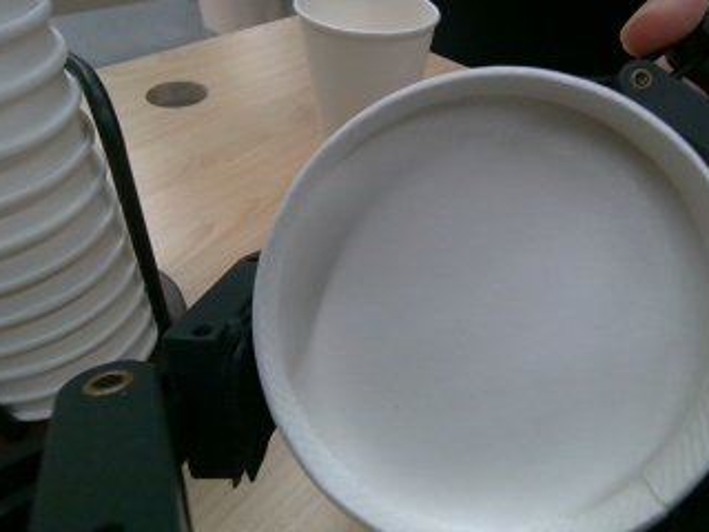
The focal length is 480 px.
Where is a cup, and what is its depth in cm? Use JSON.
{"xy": [368, 36], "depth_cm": 26.8}
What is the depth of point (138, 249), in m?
0.188
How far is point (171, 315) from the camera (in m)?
0.233
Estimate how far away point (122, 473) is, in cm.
5.2
